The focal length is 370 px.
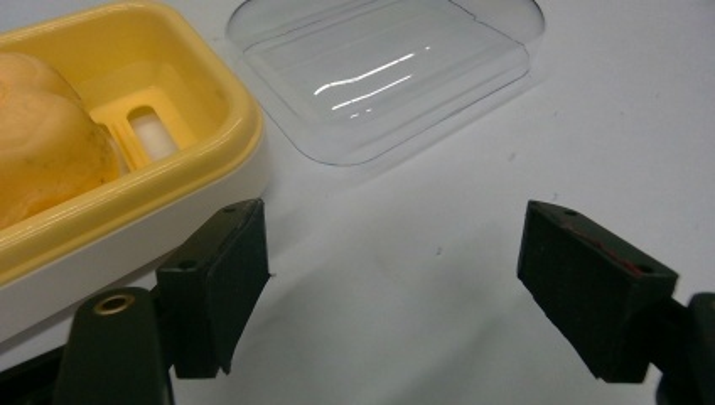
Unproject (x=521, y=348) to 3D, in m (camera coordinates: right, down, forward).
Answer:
(0.046, 0.041, 0.103)

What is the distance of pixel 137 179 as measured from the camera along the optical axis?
0.09 m

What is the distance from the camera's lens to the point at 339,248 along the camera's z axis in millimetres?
119

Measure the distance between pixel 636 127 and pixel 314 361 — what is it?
16.1cm

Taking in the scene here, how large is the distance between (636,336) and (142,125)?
0.16 m

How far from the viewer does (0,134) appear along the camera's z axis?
0.09 metres

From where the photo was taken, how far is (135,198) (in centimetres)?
8.9

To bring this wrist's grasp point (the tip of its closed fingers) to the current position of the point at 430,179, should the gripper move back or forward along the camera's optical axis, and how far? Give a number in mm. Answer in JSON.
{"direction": "forward", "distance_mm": 23}

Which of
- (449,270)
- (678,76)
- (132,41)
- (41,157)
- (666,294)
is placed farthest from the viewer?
(678,76)

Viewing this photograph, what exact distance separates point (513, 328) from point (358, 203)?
62 millimetres

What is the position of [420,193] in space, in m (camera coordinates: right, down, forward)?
(0.023, -0.004, 0.133)

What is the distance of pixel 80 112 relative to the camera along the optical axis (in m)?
0.10

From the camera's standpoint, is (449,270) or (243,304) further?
(449,270)

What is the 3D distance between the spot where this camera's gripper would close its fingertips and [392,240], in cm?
1.0

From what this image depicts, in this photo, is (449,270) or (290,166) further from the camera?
(290,166)

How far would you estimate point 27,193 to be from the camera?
8.9 cm

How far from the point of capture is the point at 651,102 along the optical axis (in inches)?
6.47

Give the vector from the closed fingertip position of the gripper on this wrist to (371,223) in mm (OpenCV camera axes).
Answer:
(-5, 0, 11)

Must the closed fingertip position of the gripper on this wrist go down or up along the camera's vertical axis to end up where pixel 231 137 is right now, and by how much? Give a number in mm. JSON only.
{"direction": "up", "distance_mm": 25}

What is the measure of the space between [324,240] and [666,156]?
141 mm

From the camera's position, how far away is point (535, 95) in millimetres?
165

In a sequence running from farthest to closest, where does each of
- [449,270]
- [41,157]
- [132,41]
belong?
[132,41], [449,270], [41,157]

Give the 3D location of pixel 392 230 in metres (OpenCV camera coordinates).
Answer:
(0.012, 0.009, 0.124)

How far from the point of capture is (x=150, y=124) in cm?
14.1

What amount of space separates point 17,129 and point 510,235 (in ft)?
0.46

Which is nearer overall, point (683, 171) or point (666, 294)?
point (666, 294)

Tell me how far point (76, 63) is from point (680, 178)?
0.23m
